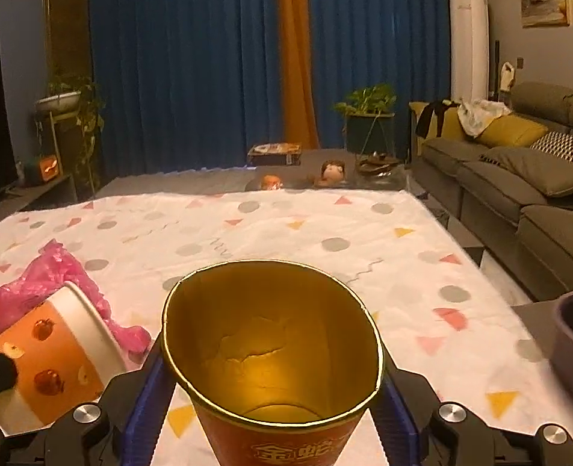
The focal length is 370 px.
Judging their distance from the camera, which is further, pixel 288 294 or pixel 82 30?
pixel 82 30

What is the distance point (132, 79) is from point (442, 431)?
11.071 ft

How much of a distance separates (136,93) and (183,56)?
51.9 centimetres

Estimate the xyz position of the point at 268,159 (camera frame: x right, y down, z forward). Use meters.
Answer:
(-0.083, -0.339, 1.705)

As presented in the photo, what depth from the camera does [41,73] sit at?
1.954 m

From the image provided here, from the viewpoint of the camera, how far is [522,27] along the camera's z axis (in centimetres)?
218.0

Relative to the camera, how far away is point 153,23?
266.4 cm

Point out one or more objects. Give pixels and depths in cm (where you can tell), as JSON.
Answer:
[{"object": "pink bag", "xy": [53, 279]}, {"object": "spotted tablecloth", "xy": [306, 243], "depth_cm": 43.3}]

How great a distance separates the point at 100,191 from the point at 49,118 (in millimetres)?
1031

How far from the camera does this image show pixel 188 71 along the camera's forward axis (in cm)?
285.4

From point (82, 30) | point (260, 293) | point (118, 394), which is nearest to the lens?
point (118, 394)

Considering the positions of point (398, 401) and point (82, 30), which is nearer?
point (398, 401)

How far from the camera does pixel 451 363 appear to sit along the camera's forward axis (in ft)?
0.807

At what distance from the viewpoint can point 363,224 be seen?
48.2 cm

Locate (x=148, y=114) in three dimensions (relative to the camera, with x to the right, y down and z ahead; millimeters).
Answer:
(-1178, -1045, 2964)

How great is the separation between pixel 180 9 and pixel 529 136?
9.134 ft

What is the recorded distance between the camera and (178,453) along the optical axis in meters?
0.184

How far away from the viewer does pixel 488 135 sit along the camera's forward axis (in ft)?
6.953
